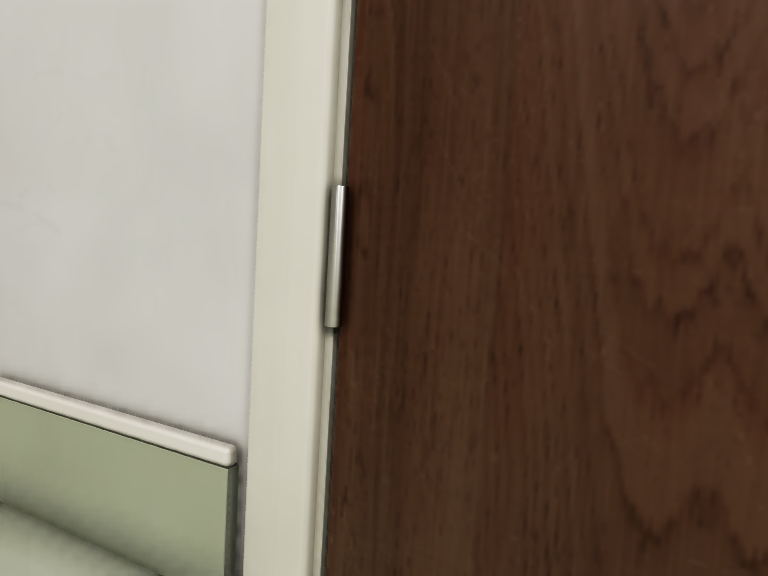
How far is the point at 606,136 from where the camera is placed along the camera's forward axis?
32.8 centimetres

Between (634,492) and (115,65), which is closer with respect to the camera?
(634,492)

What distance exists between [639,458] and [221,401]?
27.9 cm

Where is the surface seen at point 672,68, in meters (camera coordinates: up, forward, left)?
(0.107, 0.311, -0.141)

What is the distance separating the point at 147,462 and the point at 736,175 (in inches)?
16.92

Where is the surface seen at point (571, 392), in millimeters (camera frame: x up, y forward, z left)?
(-56, 344, -101)

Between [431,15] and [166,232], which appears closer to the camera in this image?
[431,15]

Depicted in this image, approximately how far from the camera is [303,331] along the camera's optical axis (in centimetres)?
41.3

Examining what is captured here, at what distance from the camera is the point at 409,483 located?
396 millimetres

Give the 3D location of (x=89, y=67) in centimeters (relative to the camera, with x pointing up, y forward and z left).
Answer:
(17.5, 50.5, 23.4)

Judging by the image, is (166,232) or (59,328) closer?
(166,232)

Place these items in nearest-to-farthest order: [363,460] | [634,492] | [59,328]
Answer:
[634,492] < [363,460] < [59,328]

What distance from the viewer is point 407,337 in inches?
15.39

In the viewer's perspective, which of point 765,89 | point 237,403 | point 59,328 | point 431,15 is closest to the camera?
point 765,89

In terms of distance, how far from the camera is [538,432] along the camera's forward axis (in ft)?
1.161

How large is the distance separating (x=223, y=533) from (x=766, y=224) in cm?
38.3

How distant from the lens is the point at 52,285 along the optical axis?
0.544m

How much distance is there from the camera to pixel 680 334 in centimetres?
31.6

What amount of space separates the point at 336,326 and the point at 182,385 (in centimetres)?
14.5

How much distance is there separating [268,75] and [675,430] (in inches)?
12.52

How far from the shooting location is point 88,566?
48.5 centimetres

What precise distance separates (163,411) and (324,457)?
14.3 cm

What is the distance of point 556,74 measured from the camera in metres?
0.338
